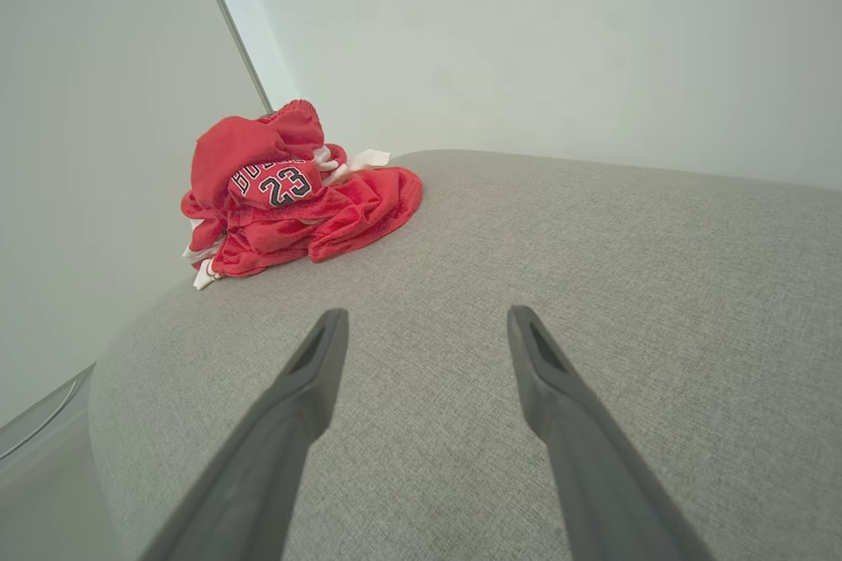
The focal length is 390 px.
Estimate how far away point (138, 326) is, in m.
0.399
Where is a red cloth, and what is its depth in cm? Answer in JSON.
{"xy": [259, 198], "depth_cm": 31.4}
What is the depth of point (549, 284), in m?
0.238
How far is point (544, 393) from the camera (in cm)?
8.3
